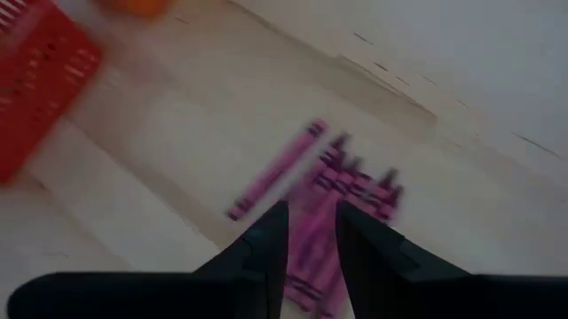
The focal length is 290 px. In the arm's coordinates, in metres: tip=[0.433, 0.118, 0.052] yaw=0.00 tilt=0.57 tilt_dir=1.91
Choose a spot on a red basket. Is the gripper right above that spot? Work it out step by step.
Red basket: at (50, 57)
Going straight down, the gripper lands at: (326, 210)
Gap right in the image: about -0.163 m
Gap up in the image: about 0.091 m
Image right, in the arm's axes = (cos(yaw), sin(yaw)) = (cos(0.00), sin(0.00)) = (1.000, 0.000)
Image up, in the arm's axes = (-sin(yaw), cos(yaw)) = (0.000, 1.000)
Move = gap right * image right + gap up * image up = -0.163 * (1.000, 0.000) + 0.091 * (0.000, 1.000) = (-0.163, 0.091) m
New position = tip + move = (0.433, 0.118) + (-0.163, 0.091) = (0.270, 0.209) m
Length of the move = sqrt((-0.163)^2 + 0.091^2) = 0.187 m
Lined up (within 0.02 m)? 0.187 >= 0.02, so no
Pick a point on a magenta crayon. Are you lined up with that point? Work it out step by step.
Magenta crayon: at (296, 149)
Going straight down, the gripper lands at: (326, 210)
Gap right in the image: about -0.017 m
Gap up in the image: about 0.036 m
Image right, in the arm's axes = (cos(yaw), sin(yaw)) = (cos(0.00), sin(0.00)) = (1.000, 0.000)
Image up, in the arm's axes = (-sin(yaw), cos(yaw)) = (0.000, 1.000)
Move = gap right * image right + gap up * image up = -0.017 * (1.000, 0.000) + 0.036 * (0.000, 1.000) = (-0.017, 0.036) m
New position = tip + move = (0.433, 0.118) + (-0.017, 0.036) = (0.416, 0.154) m
Length of the move = sqrt((-0.017)^2 + 0.036^2) = 0.040 m
Lined up (within 0.02 m)? 0.040 >= 0.02, so no
